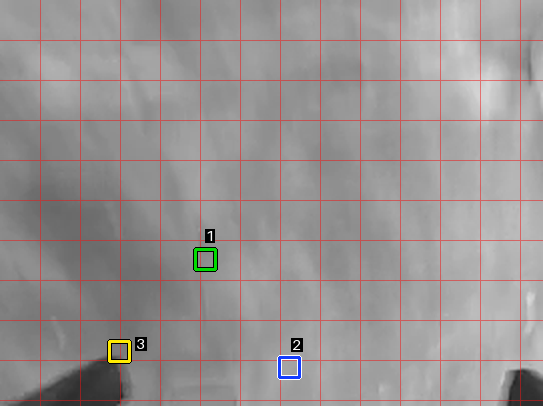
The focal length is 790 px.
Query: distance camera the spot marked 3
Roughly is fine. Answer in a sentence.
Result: The photo places the spot marked 3 at a depth of 28cm.
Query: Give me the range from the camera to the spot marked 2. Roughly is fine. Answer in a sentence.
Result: The estimated depth of the spot marked 2 from the camera is 31cm.
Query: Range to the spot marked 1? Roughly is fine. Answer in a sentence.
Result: From the viewpoint of this photo, the spot marked 1 is 28cm away.
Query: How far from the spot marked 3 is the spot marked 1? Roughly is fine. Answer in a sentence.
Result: In the real scene, the spot marked 1 and the spot marked 3 are separated by 4cm, point to point.
